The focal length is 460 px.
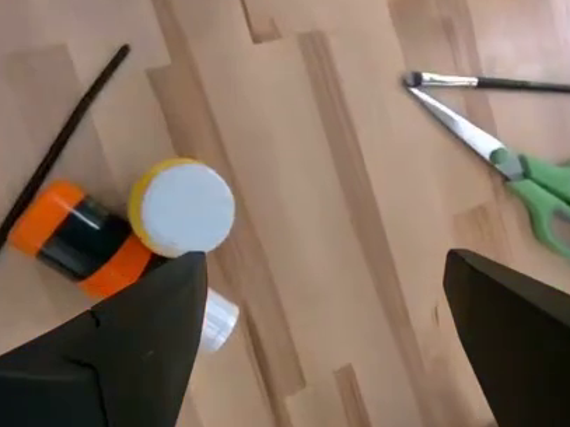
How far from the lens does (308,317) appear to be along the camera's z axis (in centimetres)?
25.5

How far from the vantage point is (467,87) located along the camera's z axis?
0.284 metres

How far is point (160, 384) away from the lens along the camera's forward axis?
8.1 cm

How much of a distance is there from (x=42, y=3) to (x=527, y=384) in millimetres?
234

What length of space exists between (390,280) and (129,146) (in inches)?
6.40

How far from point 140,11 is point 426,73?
0.164 meters

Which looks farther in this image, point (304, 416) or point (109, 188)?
point (304, 416)

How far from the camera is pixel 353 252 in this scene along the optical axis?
263 mm

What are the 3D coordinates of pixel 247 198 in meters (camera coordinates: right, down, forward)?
(-0.020, -0.008, 0.241)

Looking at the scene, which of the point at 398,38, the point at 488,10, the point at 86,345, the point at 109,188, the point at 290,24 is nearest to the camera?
the point at 86,345

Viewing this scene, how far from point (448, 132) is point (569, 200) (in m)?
0.104

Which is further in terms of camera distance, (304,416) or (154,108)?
(304,416)

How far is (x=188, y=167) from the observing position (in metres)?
0.140

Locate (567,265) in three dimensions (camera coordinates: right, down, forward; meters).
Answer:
(0.199, 0.037, 0.317)

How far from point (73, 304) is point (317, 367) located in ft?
0.430

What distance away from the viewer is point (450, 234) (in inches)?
11.15

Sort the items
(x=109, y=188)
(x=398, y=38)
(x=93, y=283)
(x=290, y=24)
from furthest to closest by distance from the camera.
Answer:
(x=398, y=38) > (x=290, y=24) > (x=109, y=188) > (x=93, y=283)

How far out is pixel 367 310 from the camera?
26.7 centimetres

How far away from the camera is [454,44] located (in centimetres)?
27.9

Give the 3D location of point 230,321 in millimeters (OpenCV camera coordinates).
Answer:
(-25, 50, 214)

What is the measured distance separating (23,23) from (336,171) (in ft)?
0.550

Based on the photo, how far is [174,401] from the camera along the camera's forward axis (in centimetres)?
8.8

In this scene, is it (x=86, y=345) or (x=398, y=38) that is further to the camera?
(x=398, y=38)
